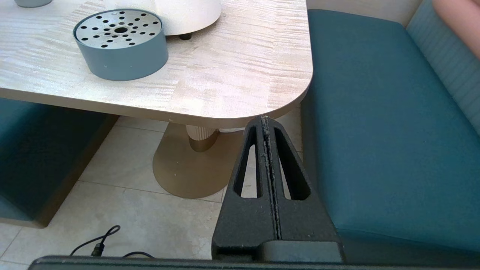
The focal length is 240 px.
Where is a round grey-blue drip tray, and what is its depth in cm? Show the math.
Location: (120, 42)
Edge pixels: (82, 53), (164, 35)
Span in pixels = √((164 − 82)² + (53 − 35)²) = 84 px
Physical span ≈ 12.0 cm
Depth = focal length × physical span ÷ span in pixels = 240 × 12.0 ÷ 84 = 34.3 cm
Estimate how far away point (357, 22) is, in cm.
106.4
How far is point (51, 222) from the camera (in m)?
0.859
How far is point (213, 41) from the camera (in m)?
0.484
